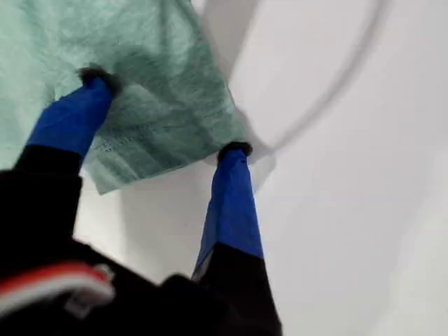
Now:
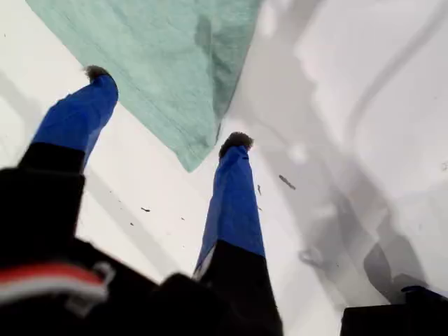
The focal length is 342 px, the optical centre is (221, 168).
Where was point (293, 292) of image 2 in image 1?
out of view
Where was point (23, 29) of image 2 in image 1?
out of view
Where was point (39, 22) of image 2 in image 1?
out of view
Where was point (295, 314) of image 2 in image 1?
out of view
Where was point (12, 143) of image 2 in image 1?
out of view
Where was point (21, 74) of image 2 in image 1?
out of view
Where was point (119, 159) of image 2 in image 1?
out of view
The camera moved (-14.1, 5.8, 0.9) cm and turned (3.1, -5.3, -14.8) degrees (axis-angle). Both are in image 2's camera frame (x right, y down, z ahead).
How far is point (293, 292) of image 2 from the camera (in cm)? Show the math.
Match in image 1: out of view, so can't triangulate
Depth ≈ 29.8 cm
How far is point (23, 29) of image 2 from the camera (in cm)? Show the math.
Match in image 1: out of view, so can't triangulate
Depth ≈ 31.8 cm
